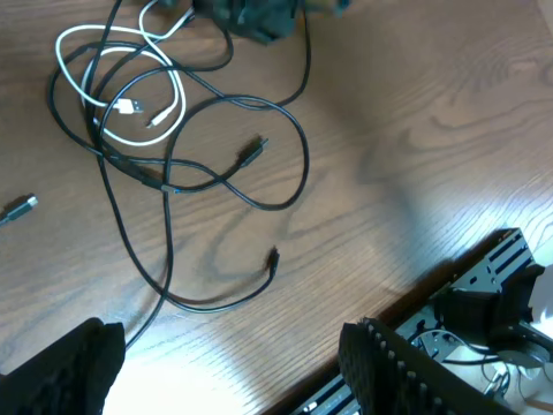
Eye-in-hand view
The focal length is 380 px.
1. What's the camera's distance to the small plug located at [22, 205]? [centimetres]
32.8 centimetres.
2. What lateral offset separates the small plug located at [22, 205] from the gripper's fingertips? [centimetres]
18.7 centimetres to the left.
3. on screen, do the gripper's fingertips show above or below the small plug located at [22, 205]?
Below.
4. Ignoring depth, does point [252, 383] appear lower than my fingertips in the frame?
Yes.
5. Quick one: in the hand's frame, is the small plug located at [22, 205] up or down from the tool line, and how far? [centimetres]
7.1 centimetres down.
